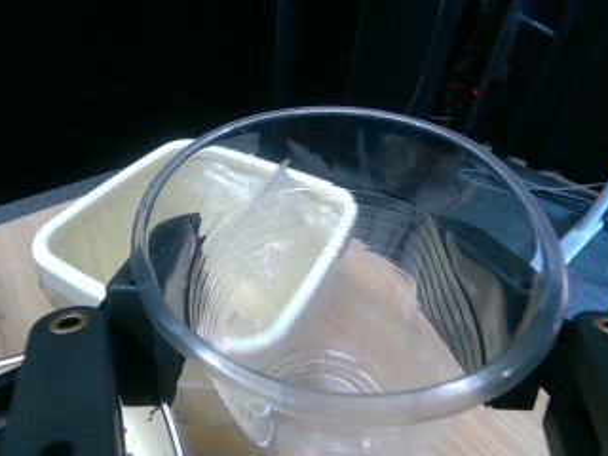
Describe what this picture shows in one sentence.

A black gripper holds a clear plastic cup above a wooden surface, with an open cream container behind it.

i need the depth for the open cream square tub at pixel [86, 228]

about 0.8 feet

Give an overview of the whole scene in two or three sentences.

A transparent, ribbed plastic cup is held between two black gripper fingers in the foreground. Behind it, an open cream container with rounded corners sits on a light wood-grain surface, with some clear plastic visible near it. The background is mostly dark, with some pale cables and a small red light on the right.

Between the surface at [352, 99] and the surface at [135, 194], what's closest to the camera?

the surface at [135, 194]

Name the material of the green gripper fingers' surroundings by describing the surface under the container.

The gripper fingers are black, not green, and the surface under the container is light wood-grain.

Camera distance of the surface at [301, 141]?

about 0.4 feet

